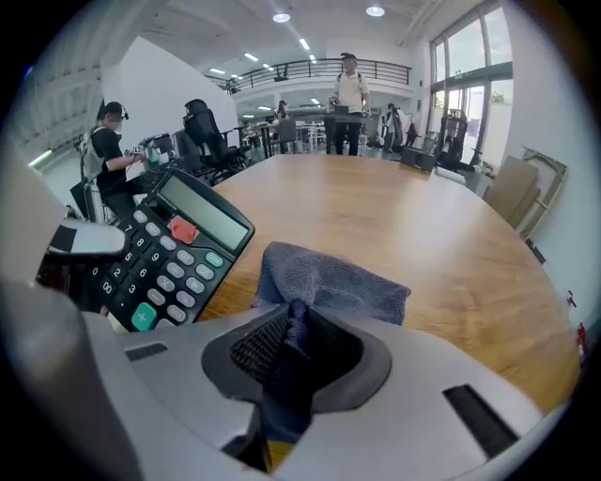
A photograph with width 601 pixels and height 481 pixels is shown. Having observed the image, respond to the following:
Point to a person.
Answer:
[348, 89]

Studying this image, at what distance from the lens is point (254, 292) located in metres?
0.12

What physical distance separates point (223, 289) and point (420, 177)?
0.68 metres

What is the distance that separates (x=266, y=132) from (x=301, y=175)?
2.89 meters

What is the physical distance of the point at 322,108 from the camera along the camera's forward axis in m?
4.81

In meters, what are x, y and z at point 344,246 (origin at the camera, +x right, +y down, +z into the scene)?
(0.053, 0.012, 0.168)

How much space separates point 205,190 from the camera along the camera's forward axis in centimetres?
12.3

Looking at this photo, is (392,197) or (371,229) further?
(392,197)

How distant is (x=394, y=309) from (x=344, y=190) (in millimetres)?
261

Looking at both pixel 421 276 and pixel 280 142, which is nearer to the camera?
pixel 421 276

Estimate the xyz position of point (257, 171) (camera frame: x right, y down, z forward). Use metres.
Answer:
(-0.157, -0.236, 0.475)

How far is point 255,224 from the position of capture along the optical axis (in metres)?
0.21

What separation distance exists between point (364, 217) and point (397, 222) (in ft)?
0.18

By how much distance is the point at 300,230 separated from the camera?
19.6 cm

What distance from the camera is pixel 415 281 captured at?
121 millimetres

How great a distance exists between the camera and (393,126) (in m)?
1.94

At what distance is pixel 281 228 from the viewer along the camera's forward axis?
7.91 inches

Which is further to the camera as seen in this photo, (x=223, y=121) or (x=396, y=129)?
(x=223, y=121)
